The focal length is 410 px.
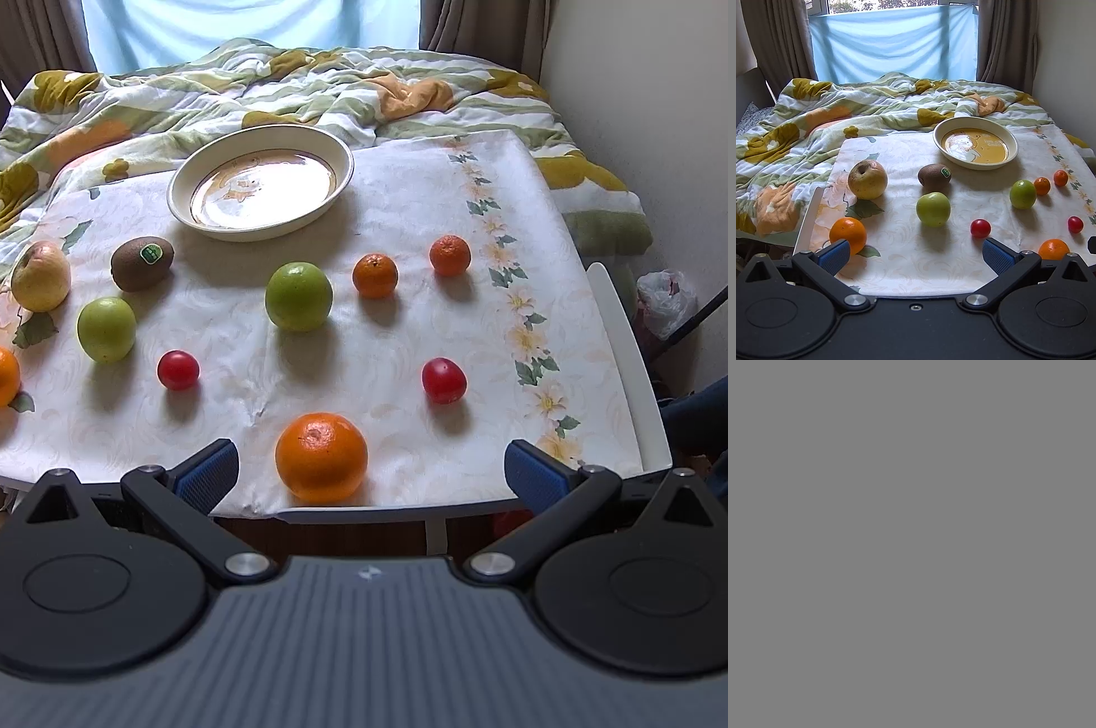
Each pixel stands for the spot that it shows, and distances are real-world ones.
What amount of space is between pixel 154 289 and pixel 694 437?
634 millimetres

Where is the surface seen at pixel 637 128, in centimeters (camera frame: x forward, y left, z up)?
(72.1, -65.7, 55.5)

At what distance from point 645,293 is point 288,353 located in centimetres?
75.4

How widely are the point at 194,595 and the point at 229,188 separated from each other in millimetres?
450

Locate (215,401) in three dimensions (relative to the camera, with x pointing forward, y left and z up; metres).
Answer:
(0.299, 0.111, -0.029)

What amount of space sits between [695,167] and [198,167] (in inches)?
35.09

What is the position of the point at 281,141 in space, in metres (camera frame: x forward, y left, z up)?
(0.444, 0.099, 0.265)

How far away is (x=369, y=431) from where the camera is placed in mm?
289

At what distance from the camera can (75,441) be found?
0.911 ft

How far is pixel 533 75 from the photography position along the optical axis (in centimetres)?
113.0

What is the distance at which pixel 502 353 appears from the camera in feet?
1.05

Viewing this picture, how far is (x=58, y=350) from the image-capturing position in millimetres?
321

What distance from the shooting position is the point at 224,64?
984mm

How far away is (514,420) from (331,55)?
1229 mm

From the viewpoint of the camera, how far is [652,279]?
0.71 meters

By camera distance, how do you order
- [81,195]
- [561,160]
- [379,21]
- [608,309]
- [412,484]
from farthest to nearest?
[379,21] → [561,160] → [81,195] → [608,309] → [412,484]

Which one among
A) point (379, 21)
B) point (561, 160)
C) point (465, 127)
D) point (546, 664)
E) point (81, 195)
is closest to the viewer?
point (546, 664)

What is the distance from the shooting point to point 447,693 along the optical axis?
0.04m

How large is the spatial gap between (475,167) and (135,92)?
89.8 cm

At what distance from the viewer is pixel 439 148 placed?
1.552ft

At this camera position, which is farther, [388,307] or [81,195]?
[81,195]

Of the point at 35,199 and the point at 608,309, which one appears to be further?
the point at 35,199

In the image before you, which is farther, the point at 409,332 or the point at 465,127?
the point at 465,127
